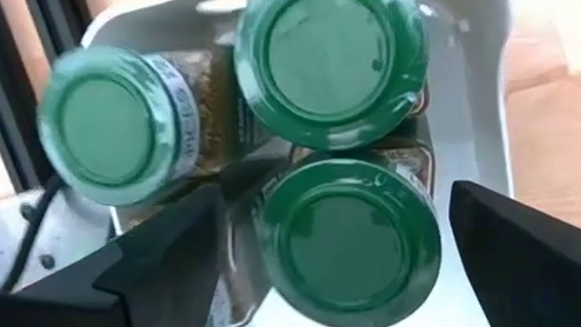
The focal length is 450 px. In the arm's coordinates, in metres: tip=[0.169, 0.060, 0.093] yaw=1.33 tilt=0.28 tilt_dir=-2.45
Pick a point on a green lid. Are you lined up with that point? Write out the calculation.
Green lid: pixel (331, 46)
Going straight down, the gripper lands at: (331, 205)
Error right in the image ≈ 0.000 m
Error up in the image ≈ 0.038 m
Image right, in the arm's axes = (cos(yaw), sin(yaw)) = (cos(1.33), sin(1.33)) = (0.238, 0.971)
Image up, in the arm's axes = (-sin(yaw), cos(yaw)) = (-0.971, 0.238)
Move = error right * image right + error up * image up = 0.000 * (0.238, 0.971) + 0.038 * (-0.971, 0.238) = (-0.037, 0.009) m
Goal = tip + move = (0.169, 0.060) + (-0.037, 0.009) = (0.132, 0.069) m
Length of the move = sqrt((-0.037)^2 + 0.009^2) = 0.038 m
Lined up (within 0.02 m)? 0.038 >= 0.02, so no
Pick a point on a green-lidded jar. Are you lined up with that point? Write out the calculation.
Green-lidded jar: pixel (141, 129)
Going straight down, the gripper lands at: (331, 205)
Error right in the image ≈ -0.049 m
Error up in the image ≈ 0.018 m
Image right, in the arm's axes = (cos(yaw), sin(yaw)) = (cos(1.33), sin(1.33)) = (0.238, 0.971)
Image up, in the arm's axes = (-sin(yaw), cos(yaw)) = (-0.971, 0.238)
Move = error right * image right + error up * image up = -0.049 * (0.238, 0.971) + 0.018 * (-0.971, 0.238) = (-0.029, -0.043) m
Goal = tip + move = (0.169, 0.060) + (-0.029, -0.043) = (0.140, 0.017) m
Length of the move = sqrt((-0.029)^2 + (-0.043)^2) = 0.052 m
Lined up (within 0.02 m)? 0.052 >= 0.02, so no
